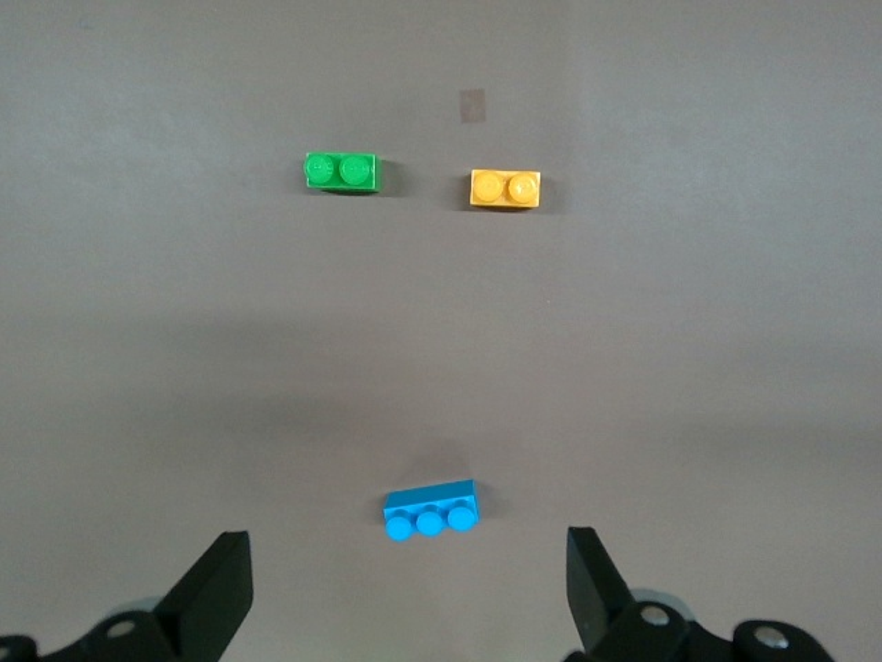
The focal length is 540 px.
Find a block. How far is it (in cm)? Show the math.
Position in the image: (433, 509)
Edges: (385, 518), (476, 504)
Apparent size = sqrt((476 - 385)^2 + (518 - 504)^2) = 92 px
Actual size ≈ 9.4 cm
Distance = focal length * actual size / apparent size = 540 * 9.4 / 92 = 55.2 cm
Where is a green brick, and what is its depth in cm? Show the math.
Position in the image: (332, 171)
Edges: (305, 171), (380, 173)
Apparent size = sqrt((380 - 305)^2 + (173 - 171)^2) = 75 px
Actual size ≈ 6.7 cm
Distance = focal length * actual size / apparent size = 540 * 6.7 / 75 = 48.2 cm
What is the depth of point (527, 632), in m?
0.611
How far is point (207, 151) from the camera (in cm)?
52.0
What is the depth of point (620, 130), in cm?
50.4
